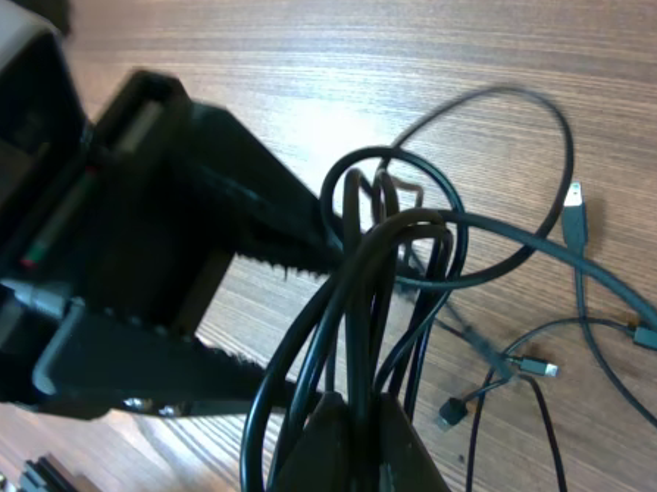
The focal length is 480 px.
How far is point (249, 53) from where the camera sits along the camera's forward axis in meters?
0.467

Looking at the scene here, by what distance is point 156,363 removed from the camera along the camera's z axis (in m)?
0.115

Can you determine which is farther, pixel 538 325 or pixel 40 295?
pixel 538 325

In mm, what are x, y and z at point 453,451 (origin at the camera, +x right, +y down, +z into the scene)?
(85, 140, 319)

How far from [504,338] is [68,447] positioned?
19.20 inches

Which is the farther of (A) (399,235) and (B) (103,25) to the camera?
(B) (103,25)

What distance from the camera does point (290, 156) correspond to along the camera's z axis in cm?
42.5

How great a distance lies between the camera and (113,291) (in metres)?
0.135

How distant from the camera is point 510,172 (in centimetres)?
32.0

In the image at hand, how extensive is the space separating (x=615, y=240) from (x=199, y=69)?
16.63 inches

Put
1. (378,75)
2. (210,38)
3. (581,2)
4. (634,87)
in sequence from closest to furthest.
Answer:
1. (634,87)
2. (581,2)
3. (378,75)
4. (210,38)

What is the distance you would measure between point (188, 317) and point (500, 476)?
0.786 ft

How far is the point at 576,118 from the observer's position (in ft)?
0.987

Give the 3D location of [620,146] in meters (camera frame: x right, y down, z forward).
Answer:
(0.184, -0.063, 0.285)

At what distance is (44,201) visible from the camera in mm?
126

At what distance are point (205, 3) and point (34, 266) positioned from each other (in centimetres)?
47.7

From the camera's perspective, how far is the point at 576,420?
0.922ft

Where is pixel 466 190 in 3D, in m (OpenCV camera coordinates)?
(0.099, -0.040, 0.335)

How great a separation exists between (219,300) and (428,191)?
21.8cm

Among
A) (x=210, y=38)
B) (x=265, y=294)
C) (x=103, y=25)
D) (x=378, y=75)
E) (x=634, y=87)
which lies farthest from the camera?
(x=103, y=25)

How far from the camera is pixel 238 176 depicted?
0.134m

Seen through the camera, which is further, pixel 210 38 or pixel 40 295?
pixel 210 38

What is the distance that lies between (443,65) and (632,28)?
5.01 inches
